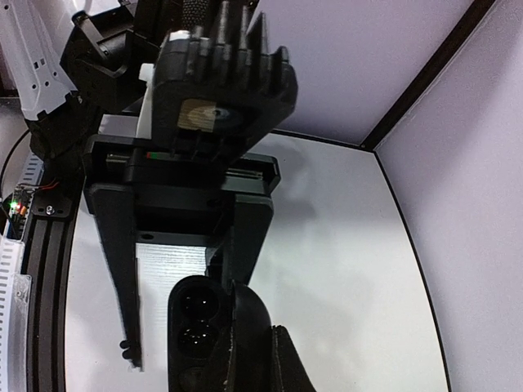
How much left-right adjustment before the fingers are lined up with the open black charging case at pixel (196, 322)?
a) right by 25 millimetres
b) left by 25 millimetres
b)
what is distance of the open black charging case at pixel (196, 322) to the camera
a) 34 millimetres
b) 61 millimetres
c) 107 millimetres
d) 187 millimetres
c)
